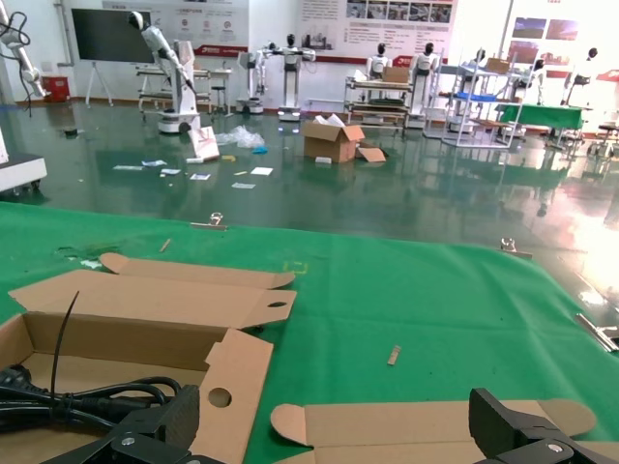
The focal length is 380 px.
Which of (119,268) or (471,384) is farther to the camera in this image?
(119,268)

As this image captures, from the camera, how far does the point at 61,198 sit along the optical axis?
2.81 meters

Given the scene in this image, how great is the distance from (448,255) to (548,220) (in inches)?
106.21

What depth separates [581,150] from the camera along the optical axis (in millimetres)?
5015

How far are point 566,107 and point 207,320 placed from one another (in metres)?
5.49

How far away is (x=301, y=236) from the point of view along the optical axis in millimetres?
749

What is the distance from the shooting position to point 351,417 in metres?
0.37

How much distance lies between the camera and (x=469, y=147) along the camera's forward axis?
4.70 meters

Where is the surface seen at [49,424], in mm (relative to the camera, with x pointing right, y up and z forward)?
(-234, -171, 335)

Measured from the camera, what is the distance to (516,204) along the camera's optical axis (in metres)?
3.19

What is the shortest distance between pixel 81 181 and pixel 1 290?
308.1cm

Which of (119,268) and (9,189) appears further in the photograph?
(9,189)

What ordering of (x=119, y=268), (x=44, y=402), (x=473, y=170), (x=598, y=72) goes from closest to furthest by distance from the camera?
(x=44, y=402) < (x=119, y=268) < (x=473, y=170) < (x=598, y=72)

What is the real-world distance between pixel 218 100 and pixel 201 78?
39.7 centimetres

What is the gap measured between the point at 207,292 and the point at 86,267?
0.23m

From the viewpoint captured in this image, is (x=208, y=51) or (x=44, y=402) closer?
(x=44, y=402)

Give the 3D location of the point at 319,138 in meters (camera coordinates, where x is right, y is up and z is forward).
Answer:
(0.088, 1.048, 4.151)

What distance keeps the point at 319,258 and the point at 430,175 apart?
3339 millimetres

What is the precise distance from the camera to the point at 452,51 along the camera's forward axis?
5.31m

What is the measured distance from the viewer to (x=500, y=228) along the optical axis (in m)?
2.71

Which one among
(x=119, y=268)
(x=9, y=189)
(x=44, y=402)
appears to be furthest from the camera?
(x=9, y=189)

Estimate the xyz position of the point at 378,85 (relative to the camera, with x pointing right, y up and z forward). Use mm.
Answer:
(933, 2073, 5253)

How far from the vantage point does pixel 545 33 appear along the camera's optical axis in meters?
4.88
